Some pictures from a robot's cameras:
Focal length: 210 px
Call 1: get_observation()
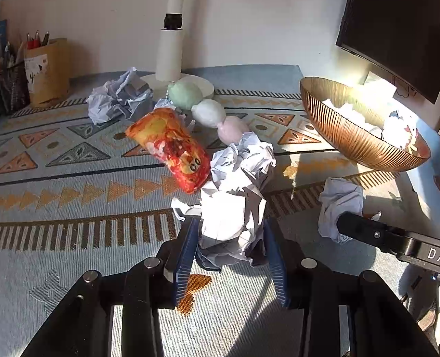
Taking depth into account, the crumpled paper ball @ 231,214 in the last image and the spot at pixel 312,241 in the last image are 10.4 cm apart.
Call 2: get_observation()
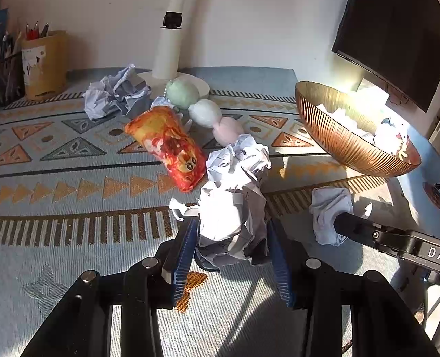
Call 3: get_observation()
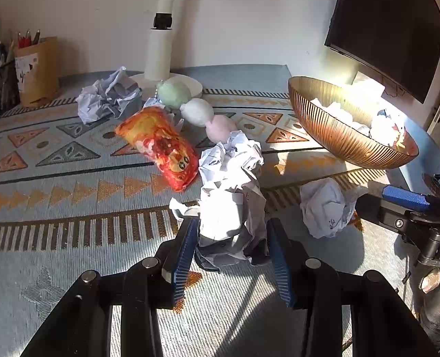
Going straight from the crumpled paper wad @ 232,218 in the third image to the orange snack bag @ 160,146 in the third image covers 9.9 cm.
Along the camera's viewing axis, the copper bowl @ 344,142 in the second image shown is 22.9 cm out.
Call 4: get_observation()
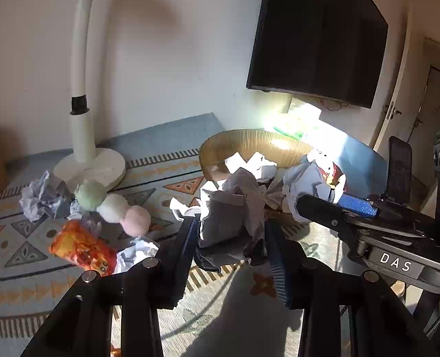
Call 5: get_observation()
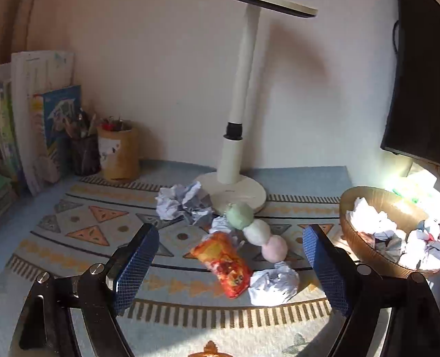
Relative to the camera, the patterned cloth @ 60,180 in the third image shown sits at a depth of 16.8 cm.
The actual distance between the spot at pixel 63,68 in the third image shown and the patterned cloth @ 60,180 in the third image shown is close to 32.3 cm.
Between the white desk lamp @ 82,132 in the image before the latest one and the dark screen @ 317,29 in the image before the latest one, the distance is 64.1 cm.
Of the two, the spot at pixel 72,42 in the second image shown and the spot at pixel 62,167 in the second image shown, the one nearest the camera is the spot at pixel 62,167 in the second image shown.
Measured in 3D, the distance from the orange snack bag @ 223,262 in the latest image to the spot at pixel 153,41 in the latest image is 45.5 cm.
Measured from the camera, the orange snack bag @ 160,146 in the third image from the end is 17.2 cm away.
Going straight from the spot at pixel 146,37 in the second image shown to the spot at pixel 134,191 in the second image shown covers 34.7 cm.
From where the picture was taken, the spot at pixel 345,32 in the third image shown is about 35.1 cm away.
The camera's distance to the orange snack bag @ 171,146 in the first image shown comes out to 17.4 cm.
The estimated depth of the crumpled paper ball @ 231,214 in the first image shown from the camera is 10.9 cm.
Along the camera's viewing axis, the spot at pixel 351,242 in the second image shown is 18.2 cm out.
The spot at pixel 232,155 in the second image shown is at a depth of 16.3 cm.
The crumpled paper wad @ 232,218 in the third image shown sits 10.6 cm from the camera.
